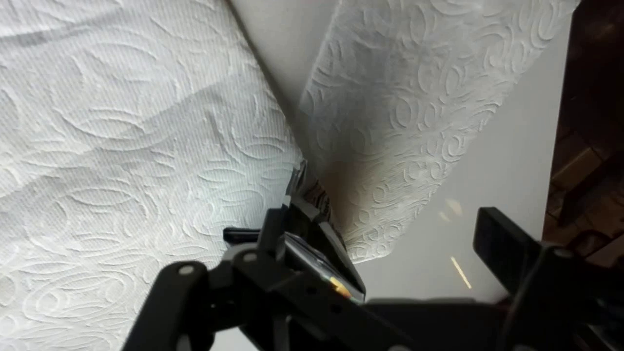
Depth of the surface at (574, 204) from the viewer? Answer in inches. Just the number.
82.1
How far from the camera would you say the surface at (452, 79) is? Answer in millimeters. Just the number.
241
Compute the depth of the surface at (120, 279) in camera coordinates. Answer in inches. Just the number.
9.1
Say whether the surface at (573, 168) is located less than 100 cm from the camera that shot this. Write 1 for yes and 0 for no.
0
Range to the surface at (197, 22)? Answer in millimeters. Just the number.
146
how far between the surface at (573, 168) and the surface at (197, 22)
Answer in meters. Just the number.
2.556
